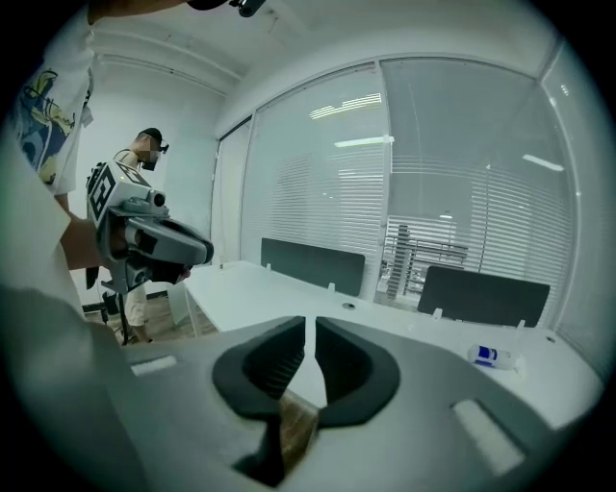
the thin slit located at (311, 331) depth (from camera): 474mm
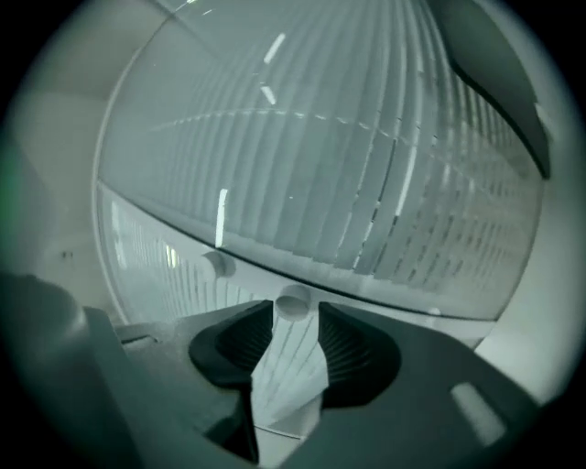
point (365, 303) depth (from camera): 110mm
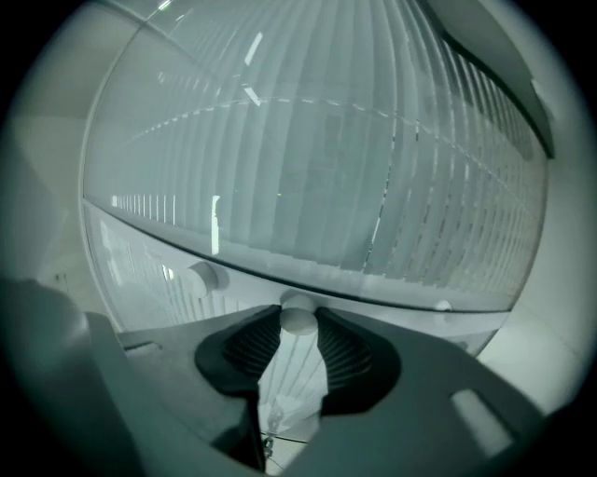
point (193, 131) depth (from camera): 111mm
